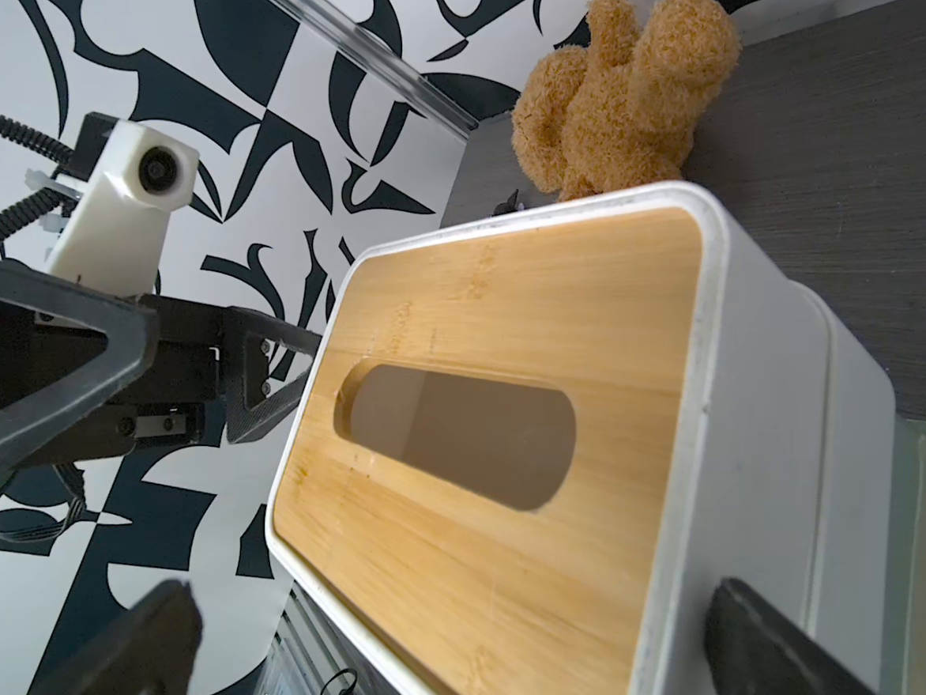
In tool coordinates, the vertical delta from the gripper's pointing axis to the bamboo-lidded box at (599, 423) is 1.2 centimetres up.
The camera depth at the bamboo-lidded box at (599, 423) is 11.8 centimetres.
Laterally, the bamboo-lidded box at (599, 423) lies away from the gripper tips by 3.1 centimetres to the right.
